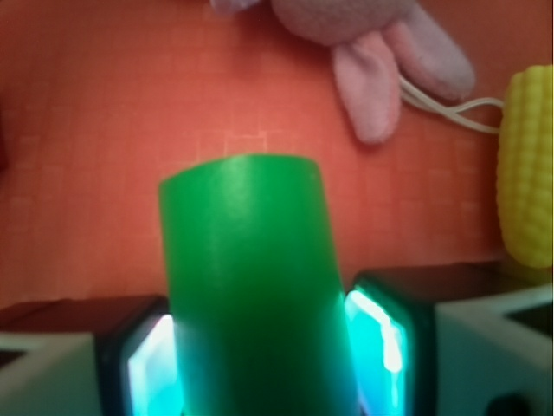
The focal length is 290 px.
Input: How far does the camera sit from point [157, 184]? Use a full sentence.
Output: The range from the camera to point [157, 184] is 7cm.
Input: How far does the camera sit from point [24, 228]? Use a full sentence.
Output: The range from the camera to point [24, 228] is 7cm.
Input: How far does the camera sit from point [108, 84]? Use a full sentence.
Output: The range from the camera to point [108, 84] is 7cm.
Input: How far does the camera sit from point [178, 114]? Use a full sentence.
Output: The range from the camera to point [178, 114] is 7cm.
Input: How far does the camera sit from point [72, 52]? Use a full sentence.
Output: The range from the camera to point [72, 52] is 7cm.
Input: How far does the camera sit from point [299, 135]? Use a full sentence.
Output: The range from the camera to point [299, 135] is 7cm.
